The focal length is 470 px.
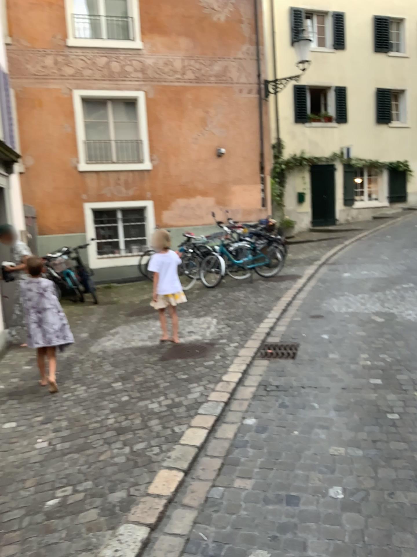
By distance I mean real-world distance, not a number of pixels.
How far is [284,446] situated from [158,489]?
0.84m

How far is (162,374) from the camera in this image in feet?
14.0

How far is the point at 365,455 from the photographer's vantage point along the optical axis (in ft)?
8.89

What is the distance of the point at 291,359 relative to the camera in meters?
4.38

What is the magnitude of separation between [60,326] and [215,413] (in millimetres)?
1869

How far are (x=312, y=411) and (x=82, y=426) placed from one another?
1655 millimetres

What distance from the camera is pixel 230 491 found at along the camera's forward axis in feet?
8.11

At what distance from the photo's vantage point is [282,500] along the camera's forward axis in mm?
2375

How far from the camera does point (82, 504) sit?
2424mm

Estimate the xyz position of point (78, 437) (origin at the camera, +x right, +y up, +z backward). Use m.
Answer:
(-0.90, -1.10, -3.21)

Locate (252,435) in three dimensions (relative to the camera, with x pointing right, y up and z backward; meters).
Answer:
(0.28, -1.03, -3.04)

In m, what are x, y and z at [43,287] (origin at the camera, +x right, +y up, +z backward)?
(-1.53, -0.10, -4.30)

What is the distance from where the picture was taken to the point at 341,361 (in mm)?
4203

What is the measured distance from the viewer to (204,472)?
2.67m

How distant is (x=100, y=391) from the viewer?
4.05 m

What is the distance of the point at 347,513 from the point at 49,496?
5.14ft
